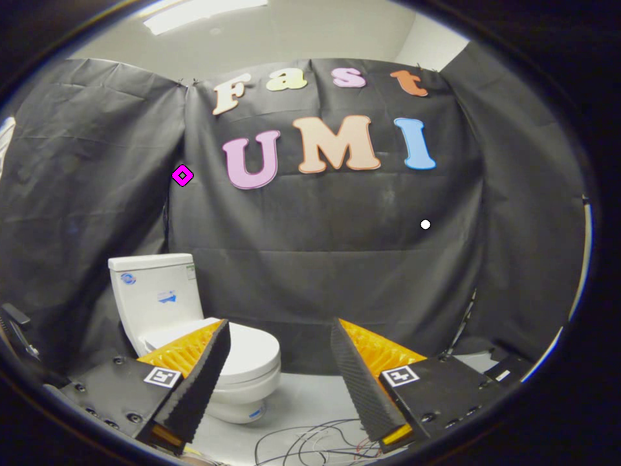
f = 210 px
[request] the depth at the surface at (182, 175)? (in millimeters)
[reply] The scene depth at the surface at (182, 175) is 955 millimeters.
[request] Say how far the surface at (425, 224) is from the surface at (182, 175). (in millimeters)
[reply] The distance from the surface at (425, 224) to the surface at (182, 175) is 1211 millimeters.
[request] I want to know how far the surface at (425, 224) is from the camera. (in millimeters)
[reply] The surface at (425, 224) is at a depth of 791 millimeters.
